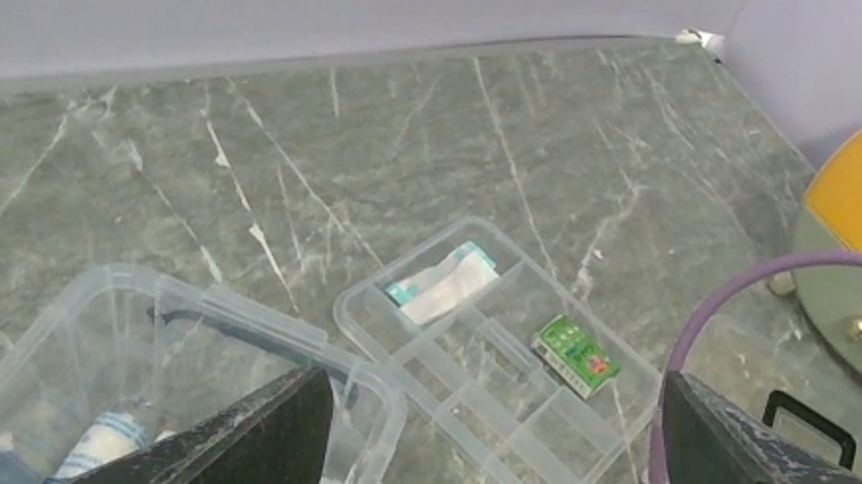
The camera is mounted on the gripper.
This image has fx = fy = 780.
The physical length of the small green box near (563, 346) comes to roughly 0.06 metres.
